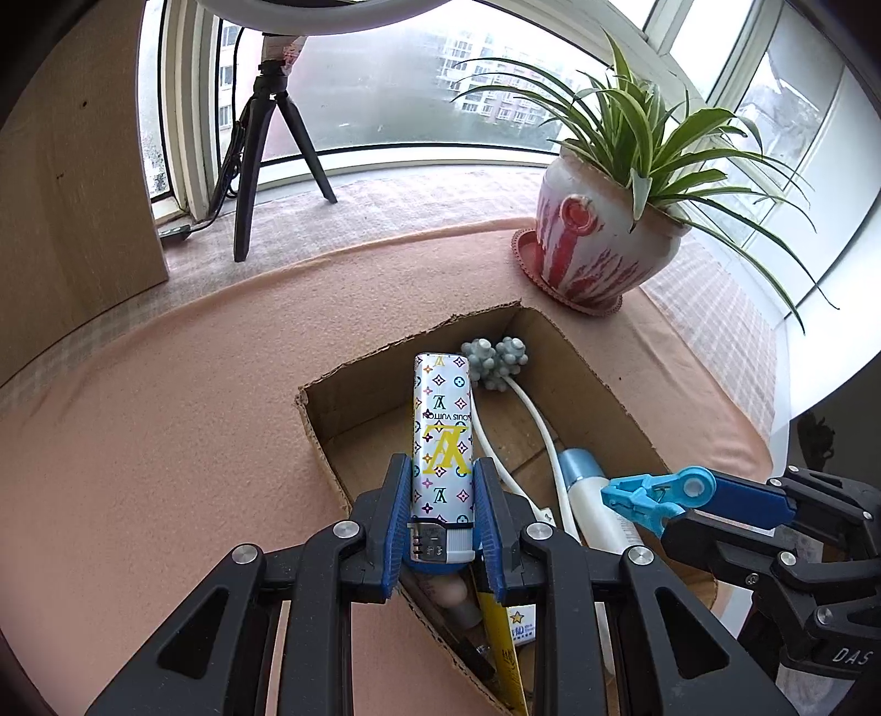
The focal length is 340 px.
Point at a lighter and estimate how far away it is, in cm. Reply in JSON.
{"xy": [441, 523], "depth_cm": 11.1}
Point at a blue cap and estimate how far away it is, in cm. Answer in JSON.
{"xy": [576, 463], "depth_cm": 20.2}
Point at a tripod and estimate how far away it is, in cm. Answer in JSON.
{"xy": [255, 123], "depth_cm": 20.5}
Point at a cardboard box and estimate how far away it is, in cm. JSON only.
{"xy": [356, 411], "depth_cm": 20.2}
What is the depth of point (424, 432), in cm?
12.3
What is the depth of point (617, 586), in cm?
6.1
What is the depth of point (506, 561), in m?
0.07
